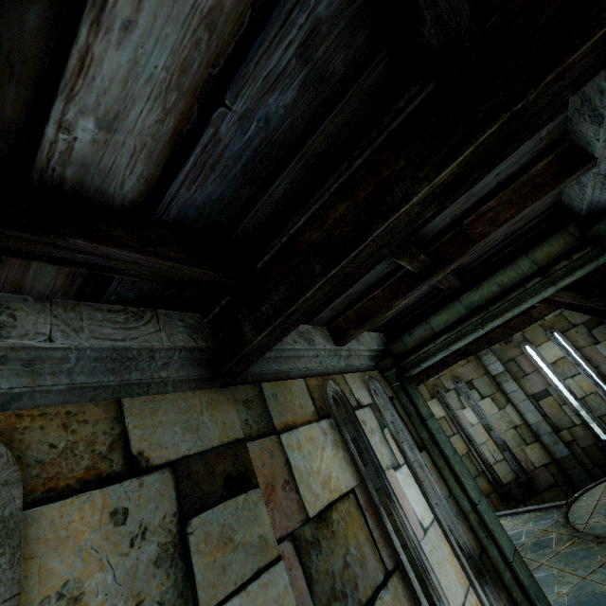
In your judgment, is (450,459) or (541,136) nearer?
(541,136)

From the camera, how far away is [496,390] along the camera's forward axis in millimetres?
10945

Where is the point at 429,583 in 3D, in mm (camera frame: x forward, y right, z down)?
(2629, 1097, 2436)

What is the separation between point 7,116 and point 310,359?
2852 mm

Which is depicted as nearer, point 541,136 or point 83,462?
point 83,462

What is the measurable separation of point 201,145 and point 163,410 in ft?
5.23

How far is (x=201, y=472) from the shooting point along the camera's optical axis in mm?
1895

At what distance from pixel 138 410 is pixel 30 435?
19.9 inches

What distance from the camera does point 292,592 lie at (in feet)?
6.01

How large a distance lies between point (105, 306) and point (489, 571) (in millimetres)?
4667

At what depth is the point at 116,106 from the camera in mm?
1138

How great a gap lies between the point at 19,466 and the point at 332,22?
232 cm

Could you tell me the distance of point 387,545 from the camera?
2.57 meters

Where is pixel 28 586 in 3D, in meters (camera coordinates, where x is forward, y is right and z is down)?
(1.19, -1.07, 1.11)

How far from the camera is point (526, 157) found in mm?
2551

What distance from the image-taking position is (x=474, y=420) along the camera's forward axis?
1065 centimetres

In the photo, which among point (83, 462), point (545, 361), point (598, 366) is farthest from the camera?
point (545, 361)

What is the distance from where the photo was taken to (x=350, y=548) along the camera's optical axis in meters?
2.30

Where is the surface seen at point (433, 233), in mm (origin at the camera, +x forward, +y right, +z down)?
(2967, 1275, -681)

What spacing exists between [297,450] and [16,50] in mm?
2699

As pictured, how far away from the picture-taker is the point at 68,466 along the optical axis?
4.86ft

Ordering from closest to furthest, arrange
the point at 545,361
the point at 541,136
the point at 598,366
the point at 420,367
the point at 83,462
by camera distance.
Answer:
the point at 83,462, the point at 541,136, the point at 420,367, the point at 598,366, the point at 545,361

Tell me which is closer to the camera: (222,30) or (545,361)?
(222,30)
